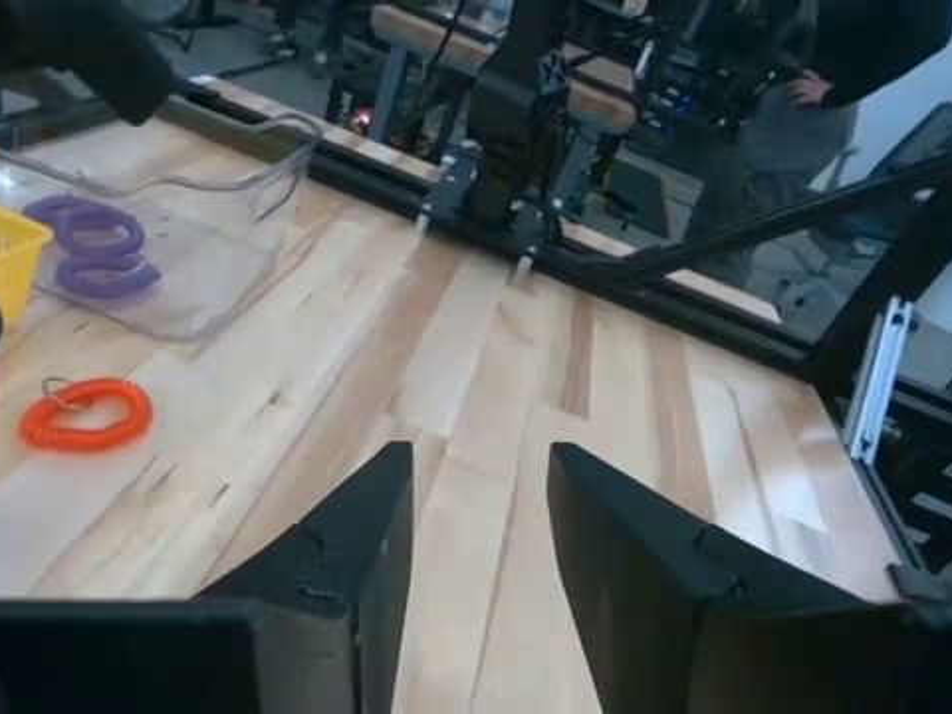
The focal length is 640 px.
how far the red-orange spring keychain @ x=50, y=437 from gripper fingers
(in centimeters) Just the number.
26.0
